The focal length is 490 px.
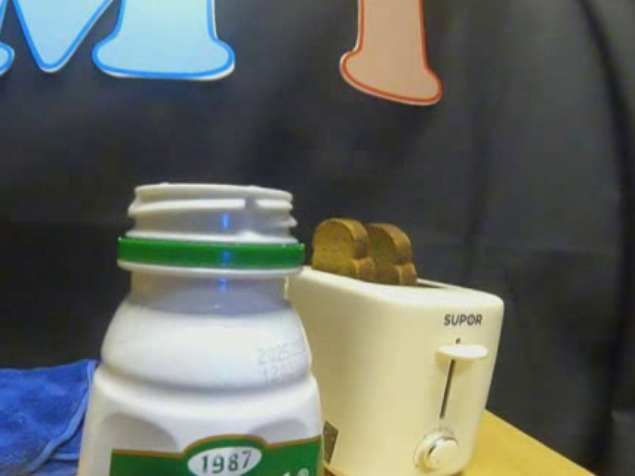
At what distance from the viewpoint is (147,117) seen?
0.428m

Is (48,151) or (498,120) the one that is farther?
(498,120)

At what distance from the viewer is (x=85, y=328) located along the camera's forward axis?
420 millimetres

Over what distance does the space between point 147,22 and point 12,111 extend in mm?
174

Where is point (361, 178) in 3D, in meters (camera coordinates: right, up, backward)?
(0.051, 0.074, -0.514)

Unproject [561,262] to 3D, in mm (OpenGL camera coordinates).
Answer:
(338, -25, -581)

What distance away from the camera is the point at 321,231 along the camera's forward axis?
403mm

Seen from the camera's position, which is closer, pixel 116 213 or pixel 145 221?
pixel 145 221

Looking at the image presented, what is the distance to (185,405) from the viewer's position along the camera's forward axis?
73 mm

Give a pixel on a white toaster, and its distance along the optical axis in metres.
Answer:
[403,377], 0.281 metres

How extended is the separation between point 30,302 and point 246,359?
423mm

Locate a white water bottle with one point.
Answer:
(200, 444)

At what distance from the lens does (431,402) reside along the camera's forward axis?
0.285 metres

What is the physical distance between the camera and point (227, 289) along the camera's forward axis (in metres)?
0.082

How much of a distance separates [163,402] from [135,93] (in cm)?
42.9

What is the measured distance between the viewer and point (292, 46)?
0.480m

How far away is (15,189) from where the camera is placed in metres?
0.388

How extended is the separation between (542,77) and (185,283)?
0.686 metres

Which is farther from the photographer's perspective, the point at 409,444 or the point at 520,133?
the point at 520,133
